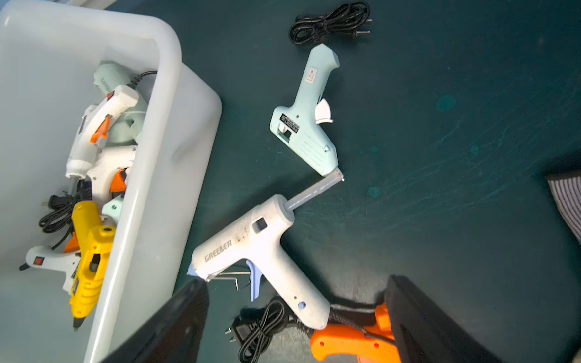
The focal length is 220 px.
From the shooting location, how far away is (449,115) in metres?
0.234

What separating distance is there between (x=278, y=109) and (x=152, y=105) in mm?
132

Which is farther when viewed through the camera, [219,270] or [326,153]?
[219,270]

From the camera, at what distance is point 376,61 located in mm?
255

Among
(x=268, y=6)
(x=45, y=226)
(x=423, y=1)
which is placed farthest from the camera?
(x=45, y=226)

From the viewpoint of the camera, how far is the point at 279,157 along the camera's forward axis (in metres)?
0.292

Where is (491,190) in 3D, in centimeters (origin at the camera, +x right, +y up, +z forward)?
(20.5, -0.8, 22.4)

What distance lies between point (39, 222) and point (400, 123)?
552mm

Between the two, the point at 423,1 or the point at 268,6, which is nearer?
the point at 423,1

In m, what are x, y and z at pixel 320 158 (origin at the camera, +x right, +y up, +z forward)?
(0.035, 0.026, 0.254)

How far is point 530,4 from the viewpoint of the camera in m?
0.211

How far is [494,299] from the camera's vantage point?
0.225m

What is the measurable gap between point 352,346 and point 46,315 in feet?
1.284

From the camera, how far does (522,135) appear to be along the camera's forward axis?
0.706 ft

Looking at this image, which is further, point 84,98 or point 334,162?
point 84,98

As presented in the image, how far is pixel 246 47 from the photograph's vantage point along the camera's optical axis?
305mm

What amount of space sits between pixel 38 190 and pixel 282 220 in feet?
1.338

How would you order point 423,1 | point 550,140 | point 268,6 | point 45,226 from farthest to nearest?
point 45,226
point 268,6
point 423,1
point 550,140

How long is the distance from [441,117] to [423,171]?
0.058 meters

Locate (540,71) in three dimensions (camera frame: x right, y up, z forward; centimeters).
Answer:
(24.8, 10.1, 21.0)

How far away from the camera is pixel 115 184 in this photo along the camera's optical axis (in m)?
0.346

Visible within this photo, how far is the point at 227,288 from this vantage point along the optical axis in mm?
316

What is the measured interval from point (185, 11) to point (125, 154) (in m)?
0.226
